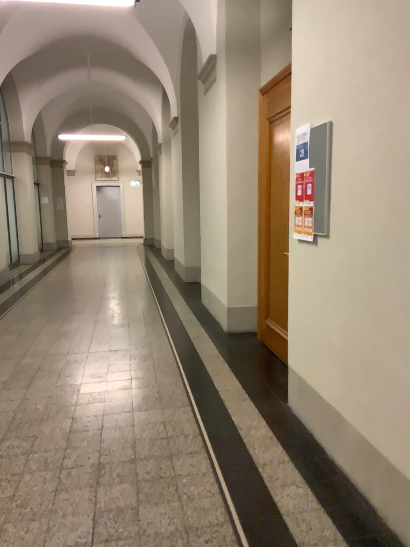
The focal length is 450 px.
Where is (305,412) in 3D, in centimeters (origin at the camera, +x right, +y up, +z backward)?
(64, -92, -286)

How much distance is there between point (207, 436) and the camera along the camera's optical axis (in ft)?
9.07

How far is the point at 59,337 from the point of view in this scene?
4.77 metres

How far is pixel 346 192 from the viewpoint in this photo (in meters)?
2.24

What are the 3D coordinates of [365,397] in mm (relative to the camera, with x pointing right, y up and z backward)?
(764, -616, -2141)

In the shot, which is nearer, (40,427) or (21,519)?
(21,519)

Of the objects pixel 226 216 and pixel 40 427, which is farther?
pixel 226 216

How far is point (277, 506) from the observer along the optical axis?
2.10m

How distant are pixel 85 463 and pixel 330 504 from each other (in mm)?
1301

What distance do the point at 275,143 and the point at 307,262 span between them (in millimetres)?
1596

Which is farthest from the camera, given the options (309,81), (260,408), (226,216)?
(226,216)

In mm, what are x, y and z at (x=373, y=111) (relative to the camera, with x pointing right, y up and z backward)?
(729, 671, -1938)

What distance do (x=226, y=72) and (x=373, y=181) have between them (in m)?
3.27

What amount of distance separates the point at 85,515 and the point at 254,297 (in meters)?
3.10

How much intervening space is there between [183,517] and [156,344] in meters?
2.56

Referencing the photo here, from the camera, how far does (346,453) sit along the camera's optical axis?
7.63 feet

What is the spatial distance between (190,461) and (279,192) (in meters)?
2.41

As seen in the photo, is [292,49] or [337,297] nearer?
[337,297]

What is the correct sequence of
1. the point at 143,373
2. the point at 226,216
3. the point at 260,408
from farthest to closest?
the point at 226,216
the point at 143,373
the point at 260,408

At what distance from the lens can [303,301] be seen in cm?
288

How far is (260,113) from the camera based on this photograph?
4.31 m

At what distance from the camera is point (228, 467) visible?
2.41 meters

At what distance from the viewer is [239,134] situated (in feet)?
15.6
